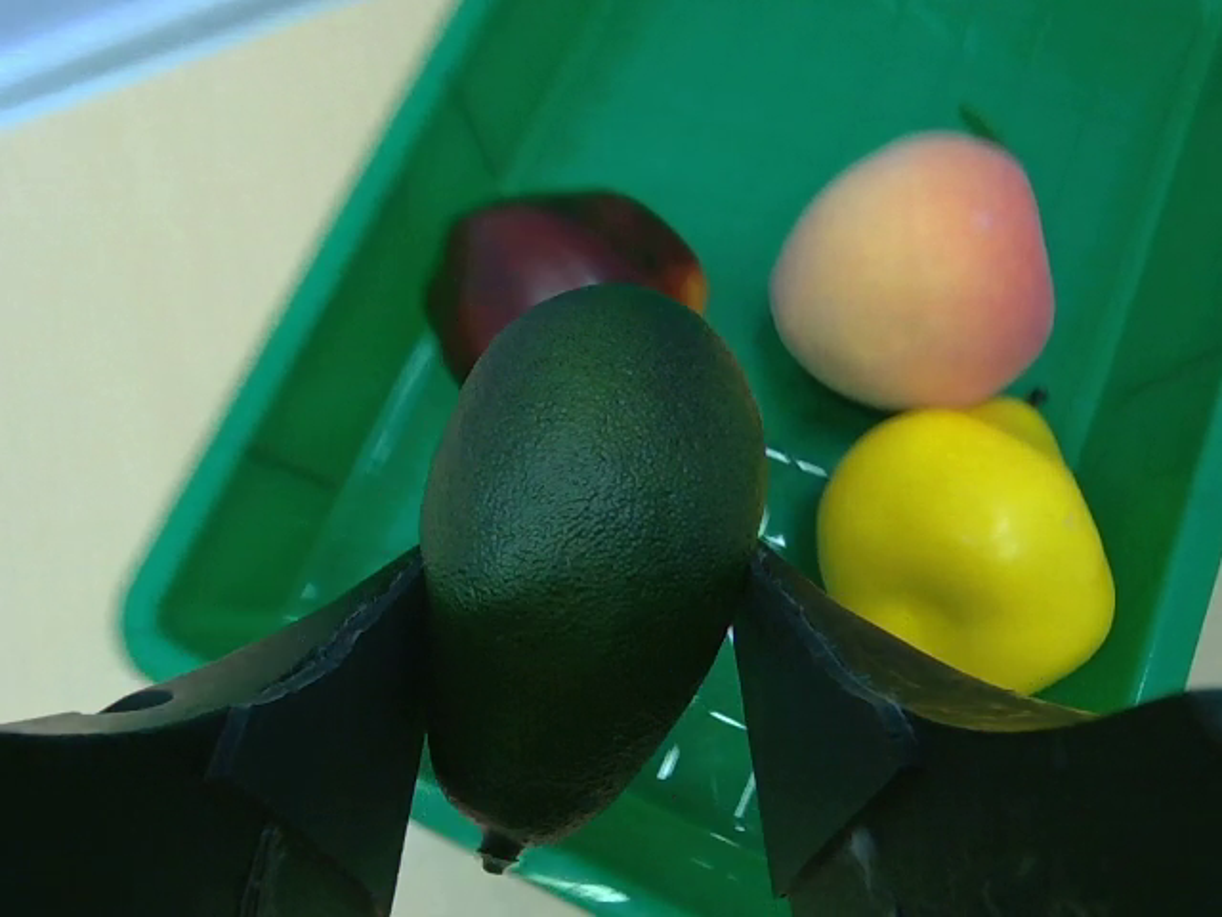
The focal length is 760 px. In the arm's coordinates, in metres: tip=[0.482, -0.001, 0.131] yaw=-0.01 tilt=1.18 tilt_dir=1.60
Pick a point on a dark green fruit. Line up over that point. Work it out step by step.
Dark green fruit: pixel (590, 478)
Going straight down, the gripper lands at: (588, 561)
Gap right in the picture ~ 0.007 m
Gap up in the picture ~ 0.001 m
Picture right, in the arm's axes = (cos(yaw), sin(yaw)) = (cos(-0.01), sin(-0.01)) = (1.000, -0.010)
Picture up, in the arm's axes = (-sin(yaw), cos(yaw)) = (0.010, 1.000)
Move = gap right * picture right + gap up * picture up = 0.007 * (1.000, -0.010) + 0.001 * (0.010, 1.000) = (0.007, 0.001) m
Target = tip + move = (0.482, -0.001) + (0.007, 0.001) = (0.489, 0.000) m
Length of the move = sqrt(0.007**2 + 0.001**2) = 0.007 m
Lined up to begin with (within 0.02 m)? 0.007 < 0.02, so yes
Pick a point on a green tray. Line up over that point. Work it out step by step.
Green tray: pixel (631, 117)
Going straight down, the gripper lands at: (588, 561)
Gap right in the picture ~ 0.004 m
Gap up in the picture ~ 0.185 m
Picture right, in the arm's axes = (cos(yaw), sin(yaw)) = (cos(-0.01), sin(-0.01)) = (1.000, -0.010)
Picture up, in the arm's axes = (-sin(yaw), cos(yaw)) = (0.010, 1.000)
Move = gap right * picture right + gap up * picture up = 0.004 * (1.000, -0.010) + 0.185 * (0.010, 1.000) = (0.006, 0.185) m
Target = tip + move = (0.482, -0.001) + (0.006, 0.185) = (0.488, 0.184) m
Length of the move = sqrt(0.006**2 + 0.185**2) = 0.185 m
Lined up to begin with (within 0.02 m)? 0.185 >= 0.02, so no
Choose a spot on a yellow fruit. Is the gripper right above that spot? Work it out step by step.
Yellow fruit: pixel (965, 535)
Going straight down, the gripper lands at: (588, 561)
Gap right in the picture ~ 0.082 m
Gap up in the picture ~ 0.009 m
Picture right, in the arm's axes = (cos(yaw), sin(yaw)) = (cos(-0.01), sin(-0.01)) = (1.000, -0.010)
Picture up, in the arm's axes = (-sin(yaw), cos(yaw)) = (0.010, 1.000)
Move = gap right * picture right + gap up * picture up = 0.082 * (1.000, -0.010) + 0.009 * (0.010, 1.000) = (0.082, 0.008) m
Target = tip + move = (0.482, -0.001) + (0.082, 0.008) = (0.564, 0.007) m
Length of the move = sqrt(0.082**2 + 0.008**2) = 0.082 m
Lined up (within 0.02 m)? 0.082 >= 0.02, so no
